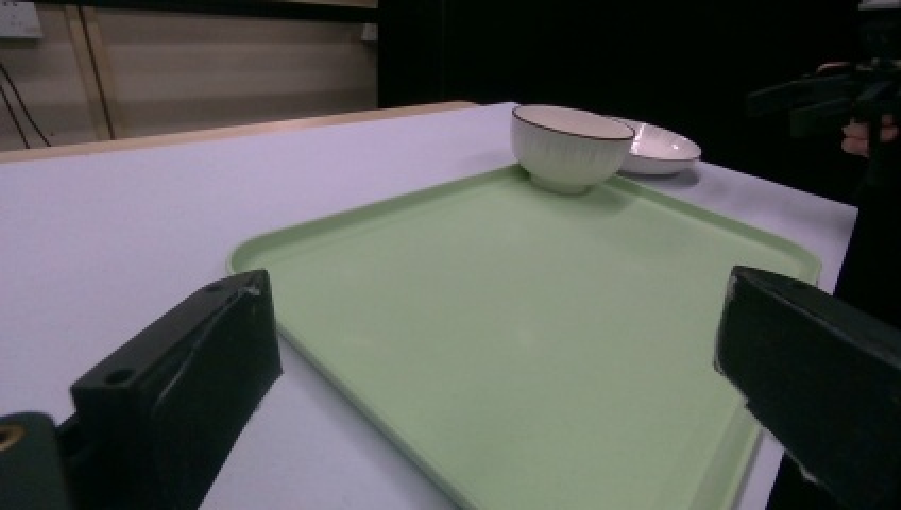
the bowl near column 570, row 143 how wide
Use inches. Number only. 3.9
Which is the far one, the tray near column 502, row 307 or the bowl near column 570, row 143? bowl
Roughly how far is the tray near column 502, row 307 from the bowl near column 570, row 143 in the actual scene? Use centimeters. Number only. 18.5
